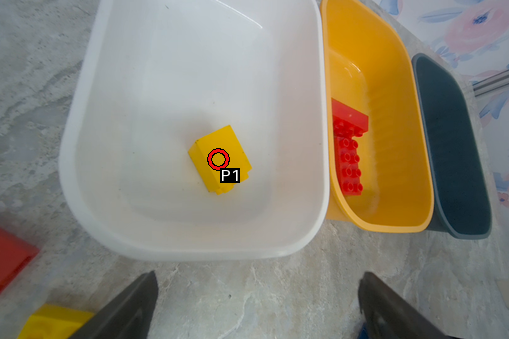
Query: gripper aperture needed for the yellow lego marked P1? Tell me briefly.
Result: To fit around the yellow lego marked P1, the fingers should spread 1.6 in.
